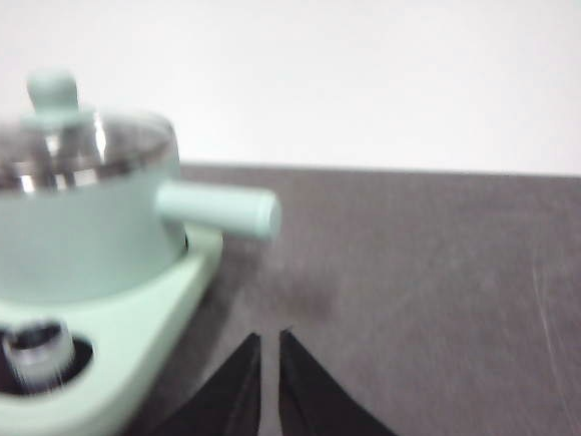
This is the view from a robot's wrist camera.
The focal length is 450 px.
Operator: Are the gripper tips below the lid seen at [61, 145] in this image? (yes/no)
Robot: yes
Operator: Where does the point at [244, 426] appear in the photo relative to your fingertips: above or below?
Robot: below
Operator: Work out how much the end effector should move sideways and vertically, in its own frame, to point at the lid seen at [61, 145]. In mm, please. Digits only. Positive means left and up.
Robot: +138, +21
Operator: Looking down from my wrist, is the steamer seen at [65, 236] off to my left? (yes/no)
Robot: yes
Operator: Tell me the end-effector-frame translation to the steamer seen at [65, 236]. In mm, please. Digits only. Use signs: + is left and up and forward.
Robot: +125, -27, +155
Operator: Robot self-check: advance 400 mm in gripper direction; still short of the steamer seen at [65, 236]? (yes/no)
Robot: no
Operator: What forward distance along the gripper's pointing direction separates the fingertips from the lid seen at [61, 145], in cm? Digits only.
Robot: 20.0
